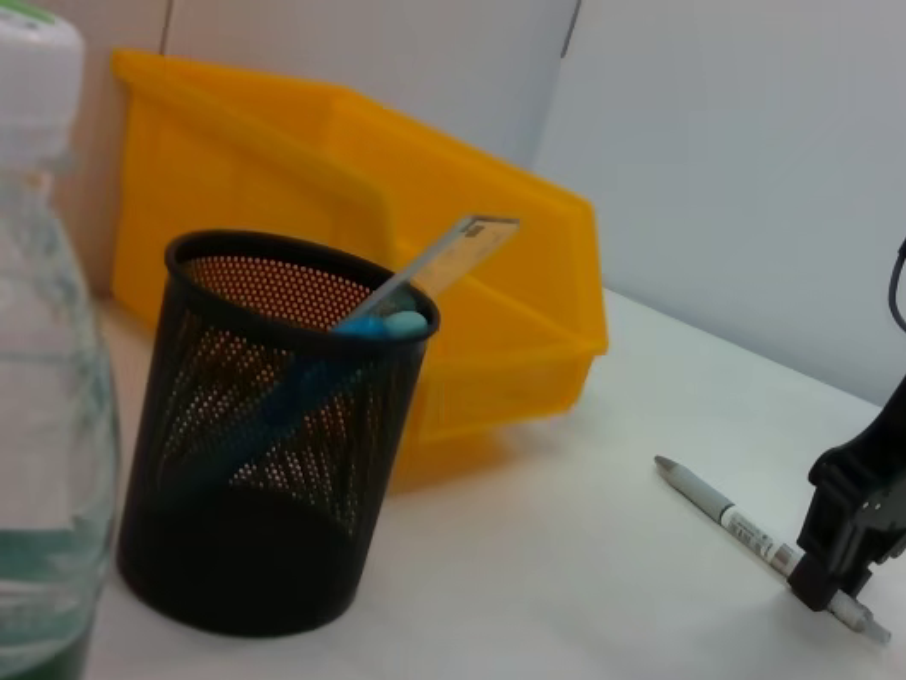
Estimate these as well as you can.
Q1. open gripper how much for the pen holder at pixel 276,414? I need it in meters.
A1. 0.075

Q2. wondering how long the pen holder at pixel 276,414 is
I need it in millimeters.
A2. 130

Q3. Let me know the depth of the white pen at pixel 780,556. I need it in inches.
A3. 18.8

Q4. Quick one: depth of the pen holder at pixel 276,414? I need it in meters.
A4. 0.295

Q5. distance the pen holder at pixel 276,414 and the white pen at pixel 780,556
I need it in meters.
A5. 0.269

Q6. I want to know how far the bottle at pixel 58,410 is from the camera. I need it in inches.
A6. 6.3

